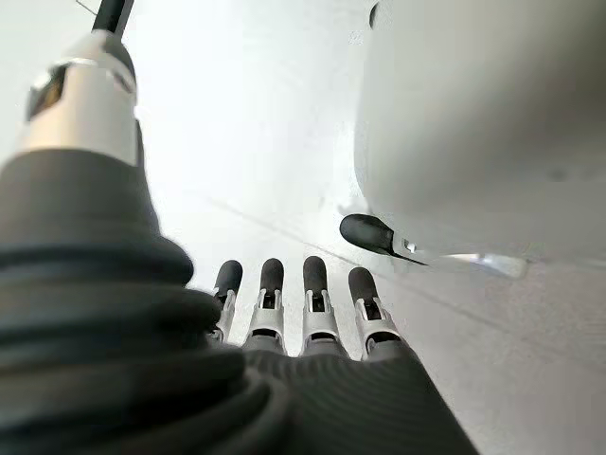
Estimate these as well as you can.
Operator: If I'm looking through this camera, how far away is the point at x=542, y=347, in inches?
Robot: I'd say 17.4 inches.
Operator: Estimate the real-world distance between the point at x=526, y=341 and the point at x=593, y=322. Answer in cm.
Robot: About 10.7 centimetres apart.
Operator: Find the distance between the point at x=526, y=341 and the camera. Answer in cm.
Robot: Around 44.5 centimetres.
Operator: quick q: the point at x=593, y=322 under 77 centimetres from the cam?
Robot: yes
